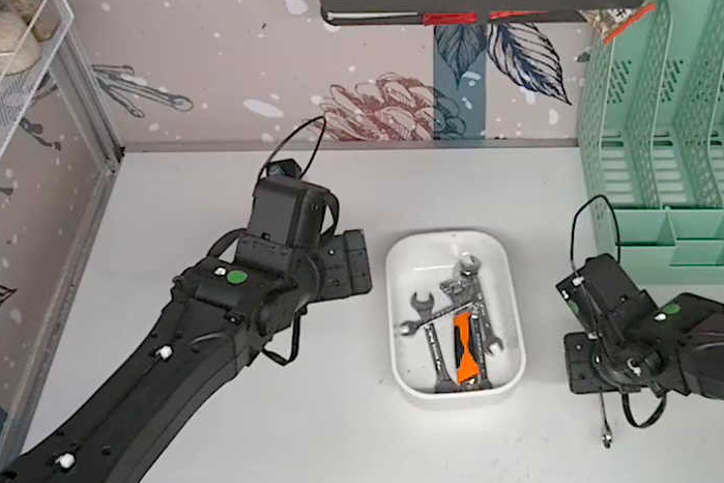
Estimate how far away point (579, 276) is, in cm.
72.1
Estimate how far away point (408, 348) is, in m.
0.99
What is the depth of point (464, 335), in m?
0.99
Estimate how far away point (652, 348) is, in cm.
64.4
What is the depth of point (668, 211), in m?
1.03
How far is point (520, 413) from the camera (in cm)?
94.0
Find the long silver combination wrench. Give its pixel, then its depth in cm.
(442, 386), 96.2 cm
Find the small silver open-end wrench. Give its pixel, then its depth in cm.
(413, 327), 100.5 cm
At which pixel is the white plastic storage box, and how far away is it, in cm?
(456, 304), 102.5 cm
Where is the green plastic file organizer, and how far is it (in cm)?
(676, 188), 117.9 cm
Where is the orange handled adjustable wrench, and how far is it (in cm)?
(468, 367), 96.7 cm
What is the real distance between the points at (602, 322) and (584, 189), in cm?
49.5
